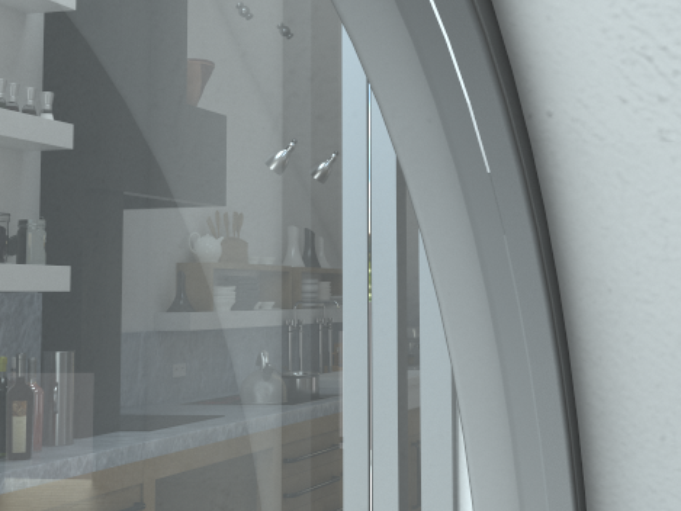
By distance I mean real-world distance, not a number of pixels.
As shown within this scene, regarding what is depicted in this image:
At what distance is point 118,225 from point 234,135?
3.82 metres

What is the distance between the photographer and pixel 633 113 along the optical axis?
922mm

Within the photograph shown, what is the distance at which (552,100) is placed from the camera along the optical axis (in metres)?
0.93

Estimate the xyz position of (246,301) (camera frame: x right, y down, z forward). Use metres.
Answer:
(-2.34, 1.13, 33.24)

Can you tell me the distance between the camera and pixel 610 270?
1033mm

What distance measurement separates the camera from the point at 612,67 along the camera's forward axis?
893 millimetres

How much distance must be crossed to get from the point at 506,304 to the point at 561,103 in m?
12.5

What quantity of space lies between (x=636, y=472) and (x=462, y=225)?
42.9 feet

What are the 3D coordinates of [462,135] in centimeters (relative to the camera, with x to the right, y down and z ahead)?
(133, -131, 1405)

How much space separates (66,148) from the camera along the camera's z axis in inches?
1356

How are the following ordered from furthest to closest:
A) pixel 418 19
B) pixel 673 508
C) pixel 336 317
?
pixel 336 317 → pixel 418 19 → pixel 673 508

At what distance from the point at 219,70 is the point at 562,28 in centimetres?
3319

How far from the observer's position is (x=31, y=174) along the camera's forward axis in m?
34.8

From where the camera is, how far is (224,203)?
33.2 meters

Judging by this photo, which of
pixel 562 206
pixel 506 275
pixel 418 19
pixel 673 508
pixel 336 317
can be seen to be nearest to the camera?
pixel 562 206

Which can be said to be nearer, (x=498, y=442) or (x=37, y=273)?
(x=498, y=442)

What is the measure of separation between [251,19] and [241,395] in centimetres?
941

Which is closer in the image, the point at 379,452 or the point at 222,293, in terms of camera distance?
the point at 379,452

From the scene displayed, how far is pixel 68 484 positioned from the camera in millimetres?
33576

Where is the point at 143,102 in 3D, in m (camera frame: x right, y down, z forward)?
(-5.05, -3.97, 33.87)

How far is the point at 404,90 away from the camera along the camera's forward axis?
14844 millimetres

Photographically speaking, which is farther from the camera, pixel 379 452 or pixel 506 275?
pixel 379 452

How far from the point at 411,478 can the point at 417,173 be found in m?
4.44
